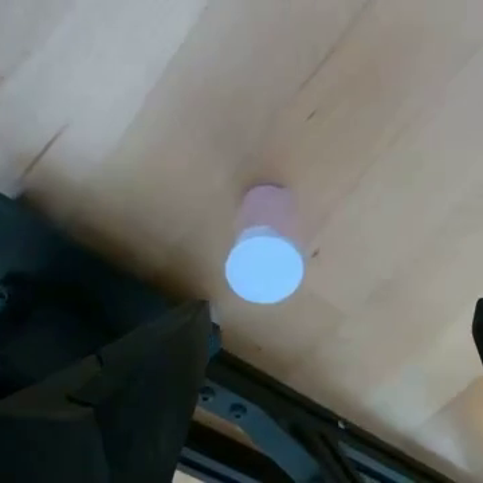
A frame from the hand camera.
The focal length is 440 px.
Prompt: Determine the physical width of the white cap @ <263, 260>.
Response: 0.026 metres

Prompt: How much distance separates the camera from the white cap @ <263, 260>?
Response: 0.147 metres

